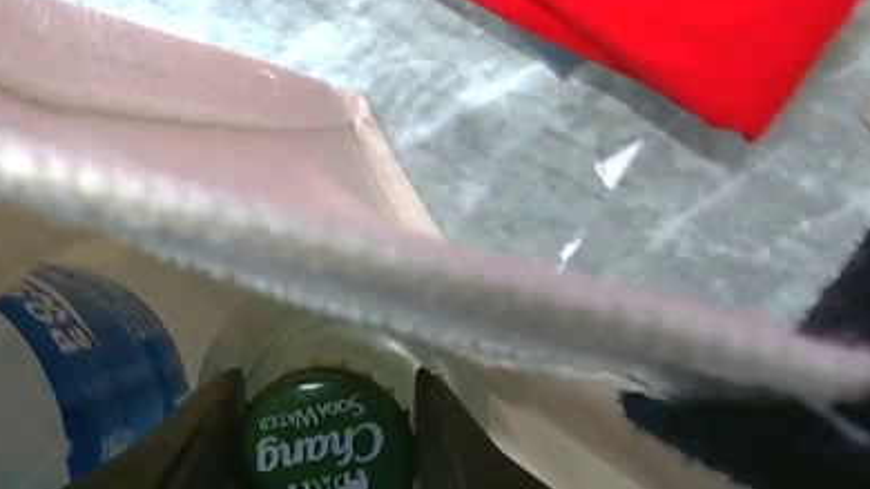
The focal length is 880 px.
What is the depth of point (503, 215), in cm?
29.5
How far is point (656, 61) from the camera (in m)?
0.26
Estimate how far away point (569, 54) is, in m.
0.29
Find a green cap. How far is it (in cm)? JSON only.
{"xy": [358, 483], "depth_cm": 9.5}
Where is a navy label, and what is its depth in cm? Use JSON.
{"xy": [110, 360], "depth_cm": 15.6}
